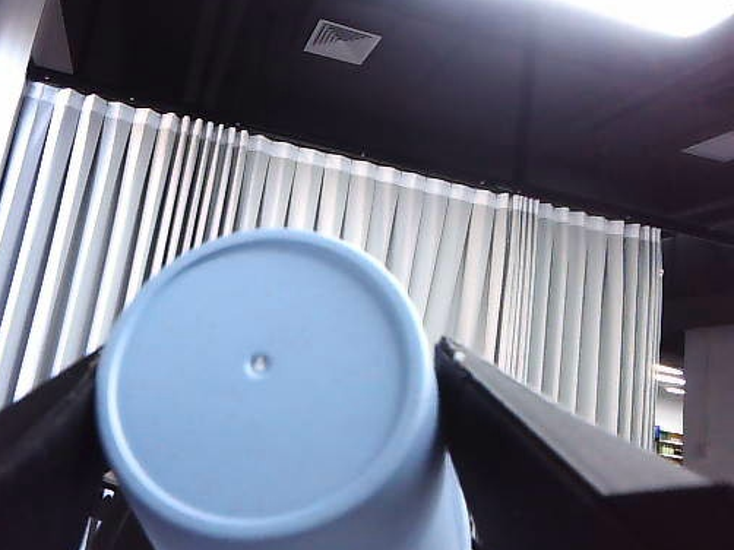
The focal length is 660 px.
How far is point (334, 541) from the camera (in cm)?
9.1
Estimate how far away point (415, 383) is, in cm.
9.8
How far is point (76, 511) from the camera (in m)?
0.109
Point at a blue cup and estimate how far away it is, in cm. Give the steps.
Location: (268, 394)
Edges: (97, 403), (437, 403)
Size in pixels = 437 − 97 = 340 px
Physical size ≈ 5.2 cm
Depth = focal length × physical size ÷ size in pixels = 660 × 5.2 ÷ 340 = 10.1 cm
